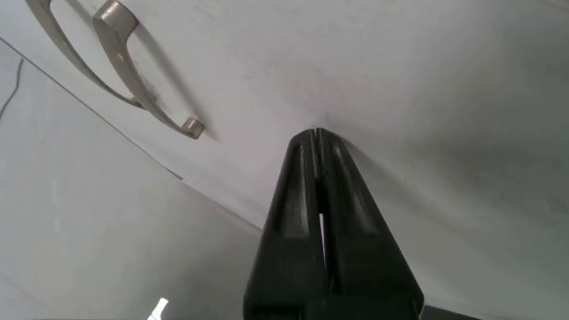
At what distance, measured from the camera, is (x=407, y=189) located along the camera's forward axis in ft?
0.655

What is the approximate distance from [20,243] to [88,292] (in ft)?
0.837

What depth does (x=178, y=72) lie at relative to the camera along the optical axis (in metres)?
0.240

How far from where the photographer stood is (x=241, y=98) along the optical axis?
0.722 feet

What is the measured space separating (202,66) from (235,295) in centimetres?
75.2

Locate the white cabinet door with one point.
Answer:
(442, 90)

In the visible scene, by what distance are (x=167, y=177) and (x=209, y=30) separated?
79.3 centimetres

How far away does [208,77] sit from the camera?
0.723 feet

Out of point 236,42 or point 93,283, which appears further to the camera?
point 93,283

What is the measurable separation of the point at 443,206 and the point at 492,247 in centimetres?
4.8

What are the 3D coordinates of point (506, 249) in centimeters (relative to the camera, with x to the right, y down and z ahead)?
(14.0, 5.6, 19.6)

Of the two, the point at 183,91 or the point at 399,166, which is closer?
the point at 399,166

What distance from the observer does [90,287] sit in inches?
34.09

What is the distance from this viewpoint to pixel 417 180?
18.5 centimetres

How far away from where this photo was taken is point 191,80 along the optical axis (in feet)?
0.787

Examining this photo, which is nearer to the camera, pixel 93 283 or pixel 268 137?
pixel 268 137

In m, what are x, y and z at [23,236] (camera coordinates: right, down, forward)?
(-0.740, 0.216, 0.914)

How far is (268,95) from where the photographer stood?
195 mm
